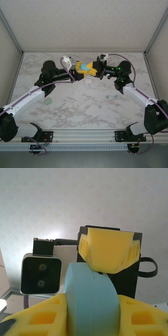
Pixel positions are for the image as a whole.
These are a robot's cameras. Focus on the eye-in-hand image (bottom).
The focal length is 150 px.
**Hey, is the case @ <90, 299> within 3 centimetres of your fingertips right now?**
Yep.

